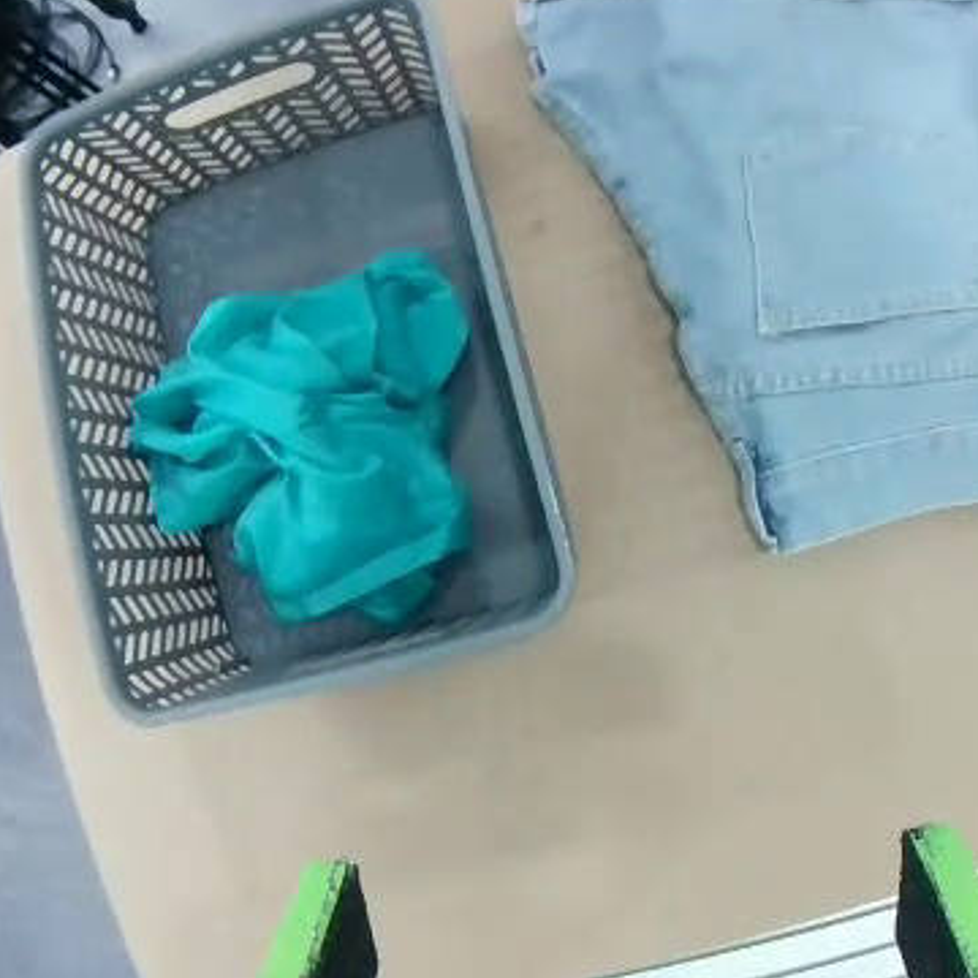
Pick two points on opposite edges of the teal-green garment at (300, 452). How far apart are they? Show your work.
True span ≈ 16.1 cm
Edge pixels: (300, 294), (300, 618)
Span in pixels = 618 - 294 = 324 px
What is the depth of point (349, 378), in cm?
44.0
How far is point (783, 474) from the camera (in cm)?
48.0
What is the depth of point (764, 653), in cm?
51.2
